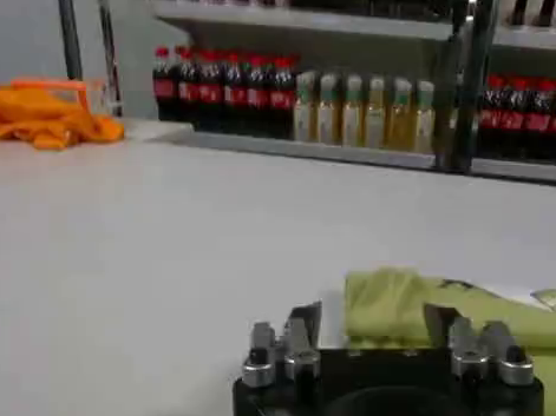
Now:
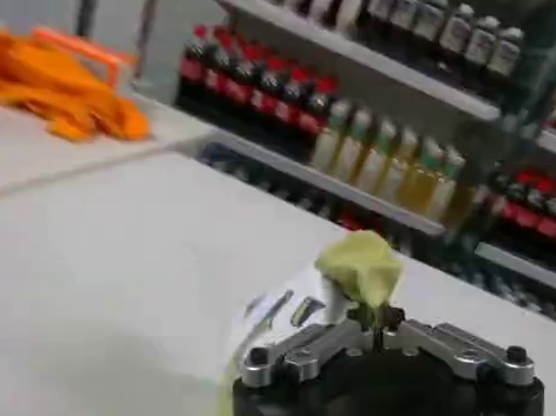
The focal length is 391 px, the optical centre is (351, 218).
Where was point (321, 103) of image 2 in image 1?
[285, 78]
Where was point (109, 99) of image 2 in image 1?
[83, 116]
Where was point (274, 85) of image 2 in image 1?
[238, 76]
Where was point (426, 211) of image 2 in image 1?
[414, 146]
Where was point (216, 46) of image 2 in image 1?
[181, 63]
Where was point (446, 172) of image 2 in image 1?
[422, 103]
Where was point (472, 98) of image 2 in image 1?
[424, 22]
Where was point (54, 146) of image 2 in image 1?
[41, 155]
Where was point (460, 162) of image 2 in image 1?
[431, 88]
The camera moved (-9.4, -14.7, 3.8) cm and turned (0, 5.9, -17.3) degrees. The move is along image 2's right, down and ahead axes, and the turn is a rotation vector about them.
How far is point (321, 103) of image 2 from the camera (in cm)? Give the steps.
Match in image 1: (285, 78)
Lens distortion: small
Corrected for the turn = (285, 78) rotated by (0, -5.9, 17.3) degrees = (289, 56)
Parallax in y = 56 − 103 = -47 px
Pixels from centre = 56 − 218 = -162 px
Depth = (focal length × move down − pixels from centre × move ahead) / parallax = (391 × (-14.7) − (-162) × 3.8) / (-47) = (-5747.7 − (-615.6)) / (-47) = -5132.1 / (-47) = 109.2 cm
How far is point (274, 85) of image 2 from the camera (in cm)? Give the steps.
Match in image 1: (238, 76)
Lens distortion: small
Corrected for the turn = (238, 76) rotated by (0, -5.9, 17.3) degrees = (243, 38)
Parallax in y = 38 − 85 = -47 px
Pixels from centre = 38 − 218 = -180 px
Depth = (focal length × move down − pixels from centre × move ahead) / parallax = (391 × (-14.7) − (-180) × 3.8) / (-47) = (-5747.7 − (-684)) / (-47) = -5063.7 / (-47) = 107.7 cm
